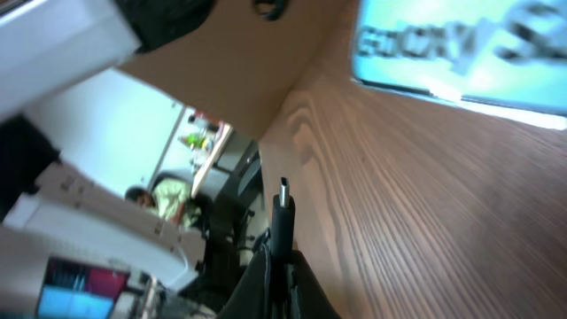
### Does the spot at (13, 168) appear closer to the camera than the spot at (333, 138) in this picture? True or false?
true

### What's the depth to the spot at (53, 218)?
about 0.281 metres

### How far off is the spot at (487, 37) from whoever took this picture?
about 0.050 metres

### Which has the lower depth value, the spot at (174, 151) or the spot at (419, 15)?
the spot at (419, 15)

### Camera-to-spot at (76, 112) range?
about 2.011 metres

